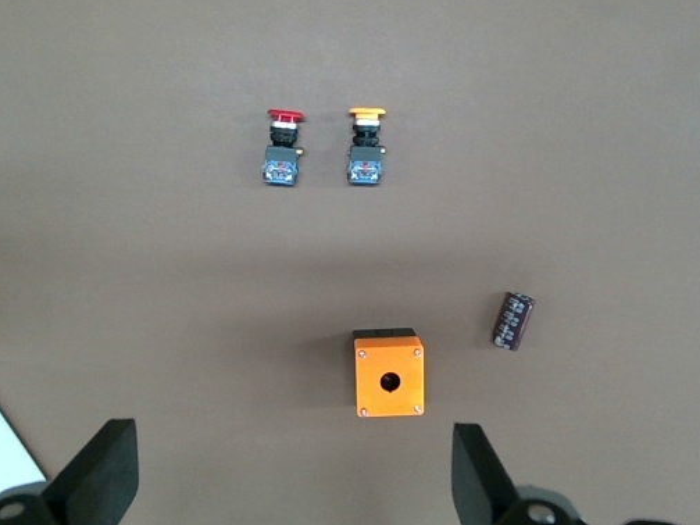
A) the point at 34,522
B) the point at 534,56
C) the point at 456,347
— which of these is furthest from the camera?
the point at 456,347

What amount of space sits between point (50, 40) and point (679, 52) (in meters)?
0.681

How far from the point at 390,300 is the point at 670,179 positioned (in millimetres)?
345

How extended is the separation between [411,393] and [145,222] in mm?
349

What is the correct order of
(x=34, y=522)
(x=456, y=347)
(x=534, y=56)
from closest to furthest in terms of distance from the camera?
(x=34, y=522) < (x=534, y=56) < (x=456, y=347)

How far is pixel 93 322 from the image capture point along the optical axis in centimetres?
61.5

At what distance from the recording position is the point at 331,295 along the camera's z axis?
2.039 ft

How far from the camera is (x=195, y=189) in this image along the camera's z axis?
0.590 m

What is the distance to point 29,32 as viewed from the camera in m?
0.548

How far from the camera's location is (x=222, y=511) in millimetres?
671

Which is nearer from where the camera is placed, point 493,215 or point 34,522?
point 34,522

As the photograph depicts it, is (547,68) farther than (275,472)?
No

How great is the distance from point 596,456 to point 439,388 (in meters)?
0.219

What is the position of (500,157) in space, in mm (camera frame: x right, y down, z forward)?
(167, -117, 599)

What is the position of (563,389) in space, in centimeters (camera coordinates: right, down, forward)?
(25.6, 15.3, 65.8)

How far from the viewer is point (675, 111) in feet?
1.960

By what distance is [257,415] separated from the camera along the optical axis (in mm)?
647

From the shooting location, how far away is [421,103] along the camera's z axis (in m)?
0.583

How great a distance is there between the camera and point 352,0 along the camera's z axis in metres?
0.558

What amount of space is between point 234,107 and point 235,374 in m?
0.306

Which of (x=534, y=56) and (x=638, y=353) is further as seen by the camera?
(x=638, y=353)

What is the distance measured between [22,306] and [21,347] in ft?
0.167

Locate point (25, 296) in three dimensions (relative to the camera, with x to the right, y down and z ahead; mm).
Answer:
(-373, 39, 605)
